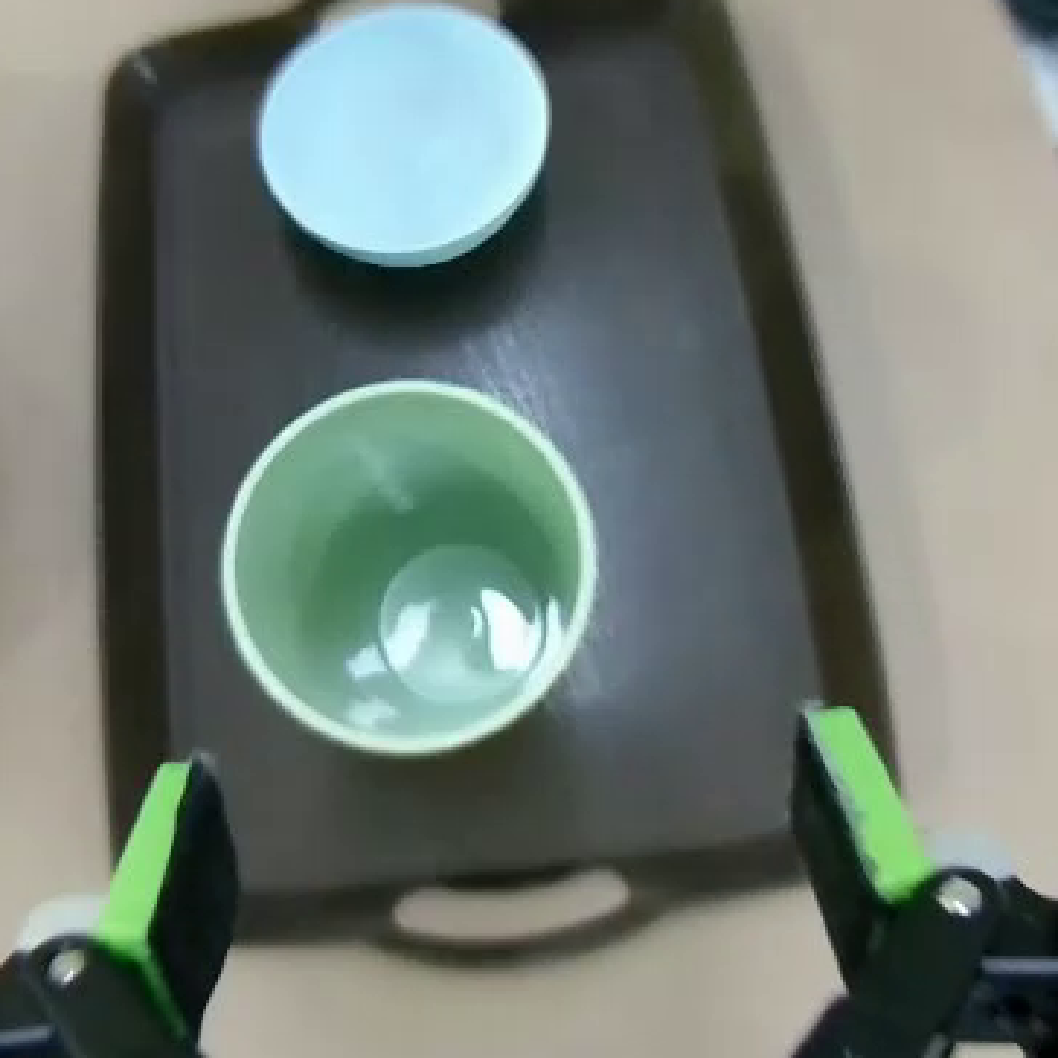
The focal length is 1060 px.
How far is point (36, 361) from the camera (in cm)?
45.0
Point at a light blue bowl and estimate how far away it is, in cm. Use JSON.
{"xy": [408, 120], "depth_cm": 40.2}
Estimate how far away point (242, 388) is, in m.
0.431
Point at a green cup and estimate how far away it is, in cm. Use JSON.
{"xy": [457, 614], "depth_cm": 38.9}
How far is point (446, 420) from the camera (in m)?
0.268
